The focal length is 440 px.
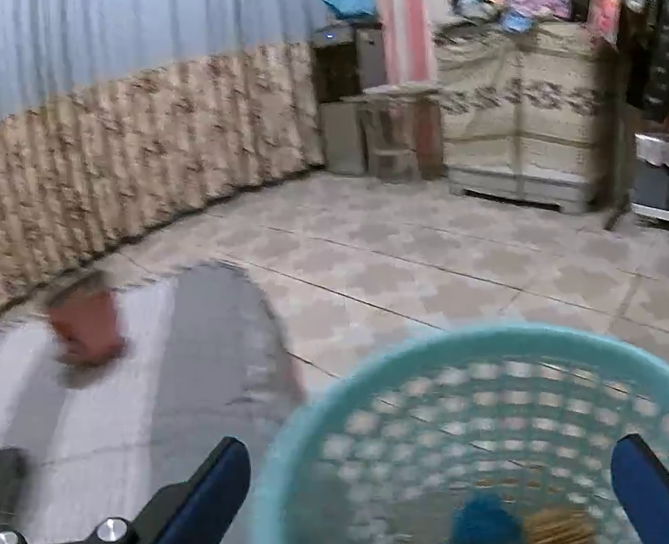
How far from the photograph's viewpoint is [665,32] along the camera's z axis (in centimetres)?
109.5

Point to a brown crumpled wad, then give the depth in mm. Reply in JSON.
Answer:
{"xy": [559, 529], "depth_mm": 269}

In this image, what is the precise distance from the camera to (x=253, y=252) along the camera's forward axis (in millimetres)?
1931

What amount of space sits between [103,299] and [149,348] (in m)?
0.063

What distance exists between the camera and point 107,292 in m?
0.370

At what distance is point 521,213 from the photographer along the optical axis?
1.871m

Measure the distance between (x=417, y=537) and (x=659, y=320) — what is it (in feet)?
3.524

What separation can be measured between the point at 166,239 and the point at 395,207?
129.4 centimetres

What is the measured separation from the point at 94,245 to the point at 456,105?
82.50 inches

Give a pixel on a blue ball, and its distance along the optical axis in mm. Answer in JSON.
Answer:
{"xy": [488, 529], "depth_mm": 304}

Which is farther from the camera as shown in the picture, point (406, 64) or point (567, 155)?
point (406, 64)

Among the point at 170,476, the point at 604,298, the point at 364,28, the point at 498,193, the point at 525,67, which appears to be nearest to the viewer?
the point at 170,476

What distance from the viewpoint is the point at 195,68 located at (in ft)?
7.987

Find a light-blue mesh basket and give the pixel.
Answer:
(499, 340)

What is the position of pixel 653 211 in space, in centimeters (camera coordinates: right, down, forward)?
(133.8, -29.1, 151.5)

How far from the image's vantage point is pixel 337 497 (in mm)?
242

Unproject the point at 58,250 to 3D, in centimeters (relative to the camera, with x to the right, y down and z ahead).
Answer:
(-157.9, -15.1, 213.8)

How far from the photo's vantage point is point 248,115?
2752 mm

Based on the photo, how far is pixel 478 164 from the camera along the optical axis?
6.630 ft

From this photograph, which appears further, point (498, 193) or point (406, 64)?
point (406, 64)
